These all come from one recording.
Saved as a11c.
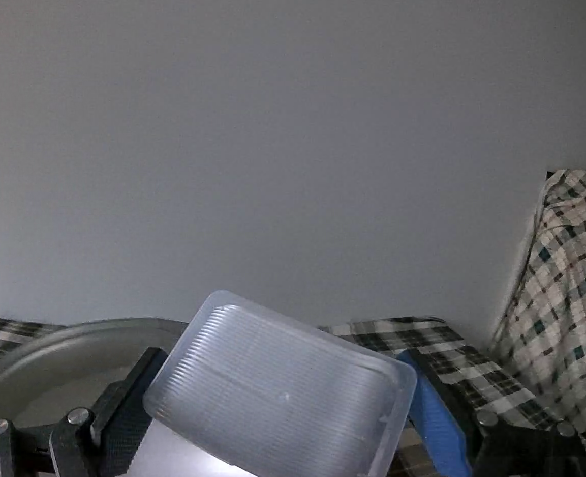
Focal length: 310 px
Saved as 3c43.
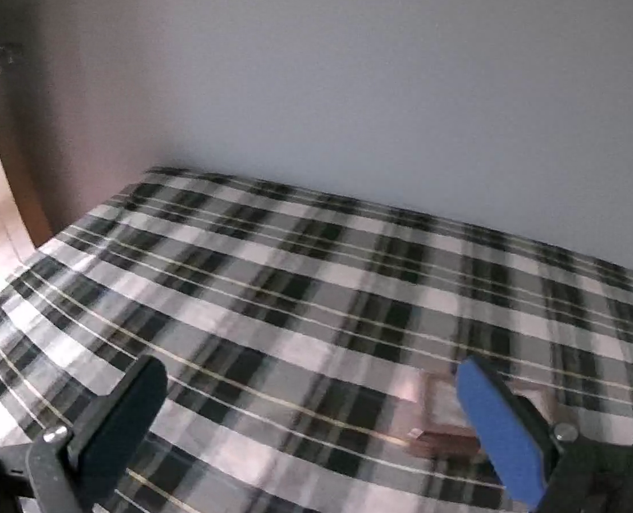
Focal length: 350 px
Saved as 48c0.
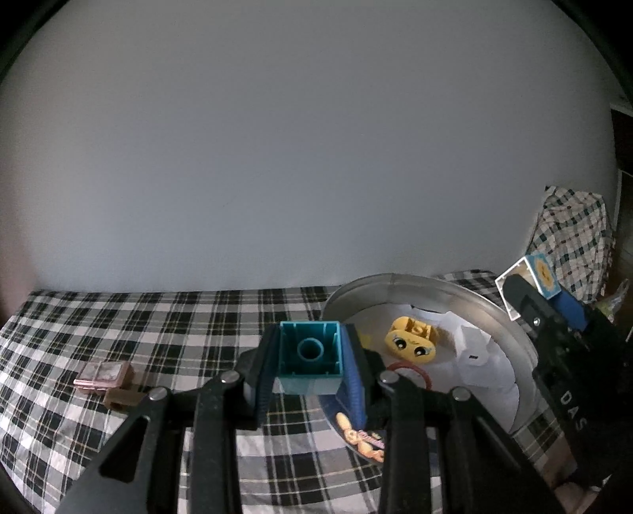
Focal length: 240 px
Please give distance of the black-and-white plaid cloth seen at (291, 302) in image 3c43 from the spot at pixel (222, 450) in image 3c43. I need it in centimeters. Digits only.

9.9

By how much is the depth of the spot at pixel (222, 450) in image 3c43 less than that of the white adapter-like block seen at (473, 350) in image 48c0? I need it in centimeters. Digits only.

6.7

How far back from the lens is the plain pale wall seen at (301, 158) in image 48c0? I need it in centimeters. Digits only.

31.6

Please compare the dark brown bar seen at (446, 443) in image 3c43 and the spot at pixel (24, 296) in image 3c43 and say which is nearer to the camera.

dark brown bar seen at (446, 443) in image 3c43

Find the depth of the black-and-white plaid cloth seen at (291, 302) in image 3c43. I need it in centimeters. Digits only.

21.2

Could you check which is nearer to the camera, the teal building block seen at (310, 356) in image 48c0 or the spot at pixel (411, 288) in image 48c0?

teal building block seen at (310, 356) in image 48c0

